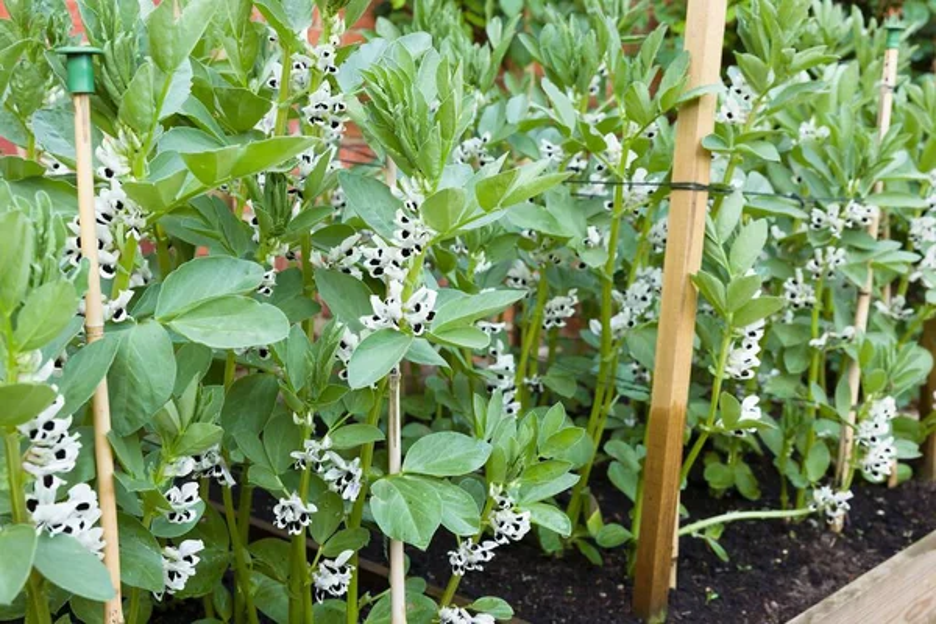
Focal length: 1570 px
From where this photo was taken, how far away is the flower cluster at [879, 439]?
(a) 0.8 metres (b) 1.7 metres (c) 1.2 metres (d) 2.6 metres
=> (d) 2.6 metres
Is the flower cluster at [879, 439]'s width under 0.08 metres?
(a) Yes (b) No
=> (a) Yes
